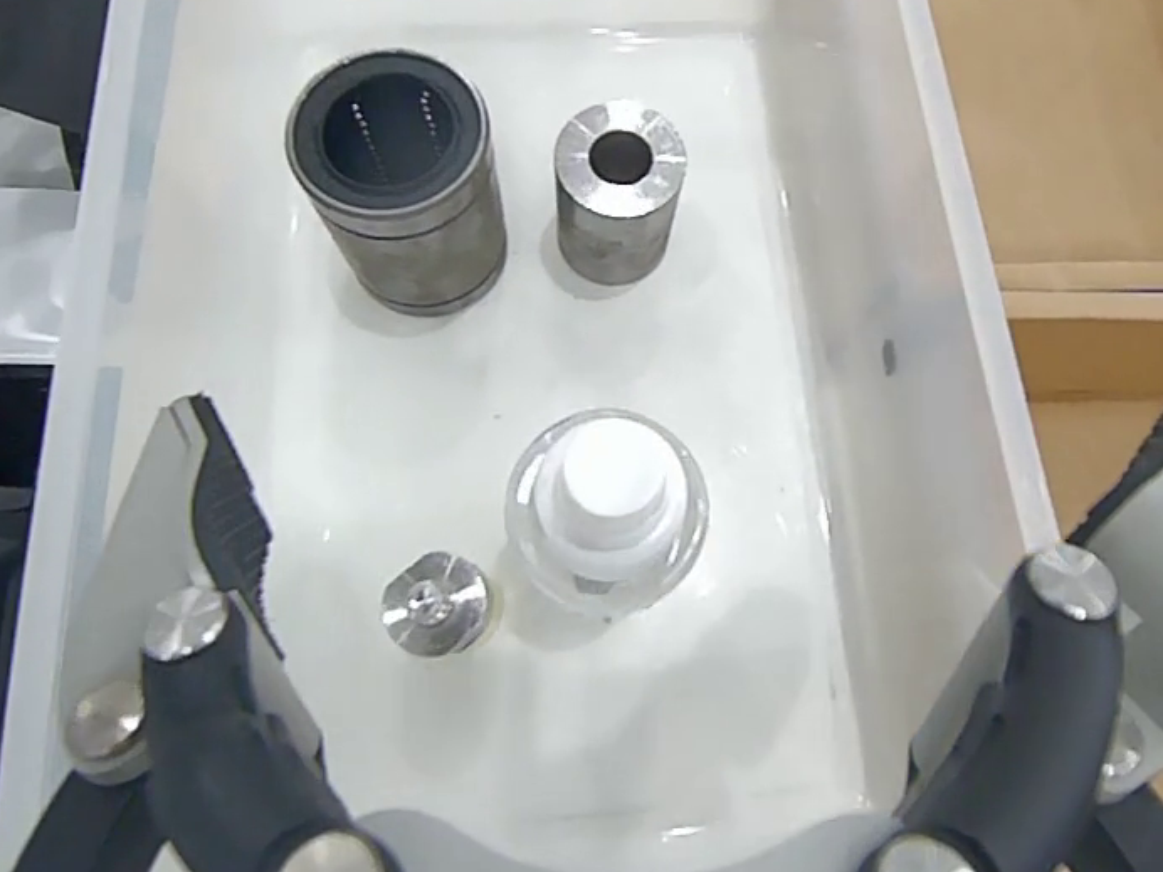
Prompt: quick q: the smaller steel cylinder or the small metal knob, which is smaller in real life?
Response: The small metal knob.

Prompt: In the picture, would the smaller steel cylinder be moved right or left to get to the small metal knob?
Response: Left.

Prompt: Picture-wise, does getting the smaller steel cylinder to the small metal knob require moving it down or up?
Response: Down.

